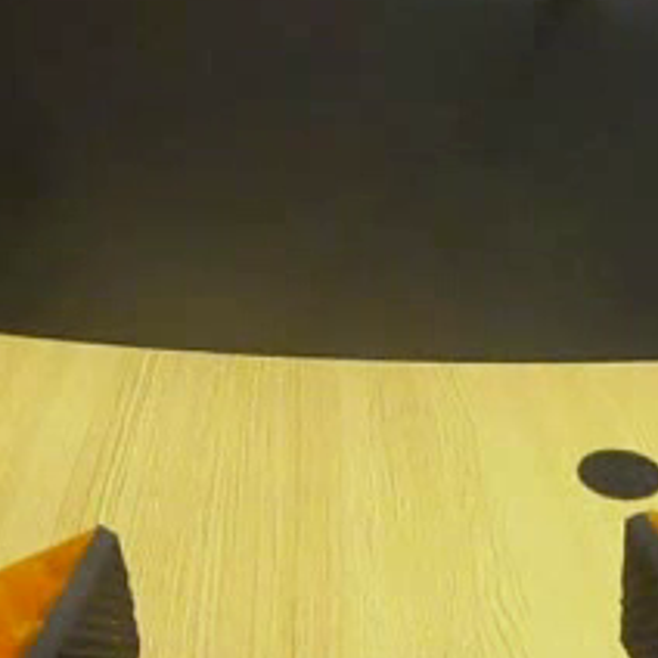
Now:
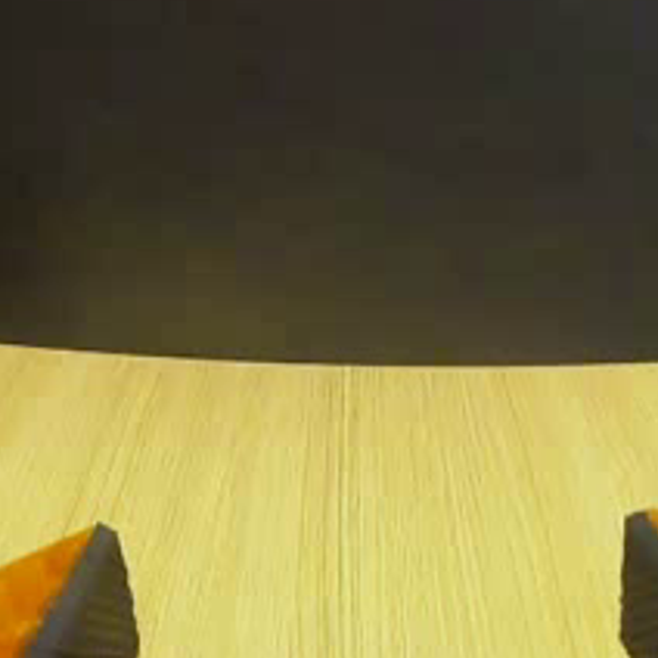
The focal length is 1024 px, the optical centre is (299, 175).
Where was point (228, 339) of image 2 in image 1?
[19, 319]
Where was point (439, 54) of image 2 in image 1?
[200, 52]
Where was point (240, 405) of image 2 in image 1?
[21, 381]
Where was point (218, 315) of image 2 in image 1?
[9, 295]
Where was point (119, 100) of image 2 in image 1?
out of view
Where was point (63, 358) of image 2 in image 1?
out of view
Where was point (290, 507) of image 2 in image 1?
[41, 481]
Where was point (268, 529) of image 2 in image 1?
[16, 500]
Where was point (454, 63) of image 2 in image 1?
[215, 62]
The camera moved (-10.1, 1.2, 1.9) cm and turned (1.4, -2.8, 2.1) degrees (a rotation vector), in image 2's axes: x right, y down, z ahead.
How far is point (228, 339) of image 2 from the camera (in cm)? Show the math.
In image 1: (19, 319)
Lens distortion: too large to triangulate
Estimated depth ≈ 62.5 cm
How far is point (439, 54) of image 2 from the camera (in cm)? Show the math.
In image 1: (200, 52)
Lens distortion: too large to triangulate
Estimated depth ≈ 52.5 cm
